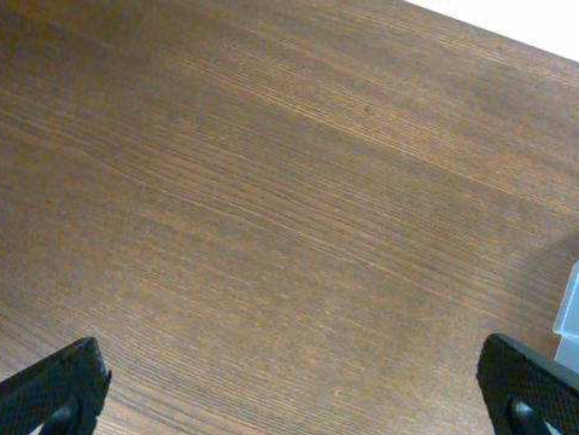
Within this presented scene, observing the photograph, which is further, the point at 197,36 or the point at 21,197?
the point at 197,36

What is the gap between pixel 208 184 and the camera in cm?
32.2

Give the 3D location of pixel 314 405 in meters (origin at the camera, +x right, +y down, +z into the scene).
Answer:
(0.018, 0.139, 0.289)

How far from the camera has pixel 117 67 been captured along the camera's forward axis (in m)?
0.343

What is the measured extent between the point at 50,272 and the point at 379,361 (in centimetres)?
26.4

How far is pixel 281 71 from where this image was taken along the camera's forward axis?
34.4cm

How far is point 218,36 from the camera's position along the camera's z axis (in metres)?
0.350

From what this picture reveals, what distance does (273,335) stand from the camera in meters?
0.299

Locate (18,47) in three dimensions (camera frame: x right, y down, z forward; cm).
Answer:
(-23.9, -14.9, 34.7)

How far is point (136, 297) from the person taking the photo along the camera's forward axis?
30.4cm

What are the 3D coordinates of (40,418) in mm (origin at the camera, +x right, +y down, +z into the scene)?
(-46, 37, 73)

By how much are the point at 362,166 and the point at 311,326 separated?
0.448 feet

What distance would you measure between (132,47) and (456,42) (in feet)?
0.956

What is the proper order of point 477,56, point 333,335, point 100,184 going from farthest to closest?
point 477,56 → point 100,184 → point 333,335

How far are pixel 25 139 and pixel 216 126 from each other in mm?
159

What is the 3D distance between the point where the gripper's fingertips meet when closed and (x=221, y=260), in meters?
0.222

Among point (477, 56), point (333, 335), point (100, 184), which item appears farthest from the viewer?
point (477, 56)

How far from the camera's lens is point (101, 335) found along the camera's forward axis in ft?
0.977

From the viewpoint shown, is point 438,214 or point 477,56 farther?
point 477,56

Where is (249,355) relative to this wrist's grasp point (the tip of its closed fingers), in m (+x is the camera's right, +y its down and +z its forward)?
(-0.031, 0.070, 0.200)

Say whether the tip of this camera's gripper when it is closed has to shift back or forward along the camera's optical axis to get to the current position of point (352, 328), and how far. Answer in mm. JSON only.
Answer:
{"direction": "forward", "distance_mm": 205}

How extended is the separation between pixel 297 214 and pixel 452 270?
132mm

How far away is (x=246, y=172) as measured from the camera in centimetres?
32.5

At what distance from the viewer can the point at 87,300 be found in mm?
303

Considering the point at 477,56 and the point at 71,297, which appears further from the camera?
the point at 477,56

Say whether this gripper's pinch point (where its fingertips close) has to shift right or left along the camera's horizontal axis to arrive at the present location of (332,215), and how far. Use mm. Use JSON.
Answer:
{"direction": "right", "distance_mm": 34}

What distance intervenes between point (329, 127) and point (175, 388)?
0.785ft
